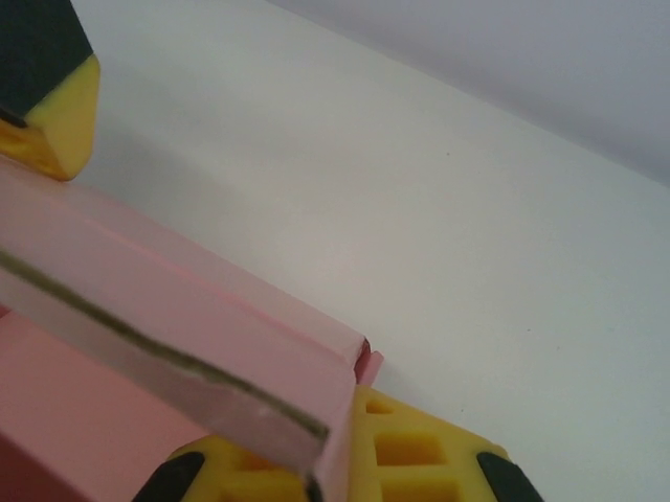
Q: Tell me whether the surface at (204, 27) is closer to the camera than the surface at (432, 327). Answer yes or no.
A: No
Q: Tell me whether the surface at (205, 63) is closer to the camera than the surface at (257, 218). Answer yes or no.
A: No
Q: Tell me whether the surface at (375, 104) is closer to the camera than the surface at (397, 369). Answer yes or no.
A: No
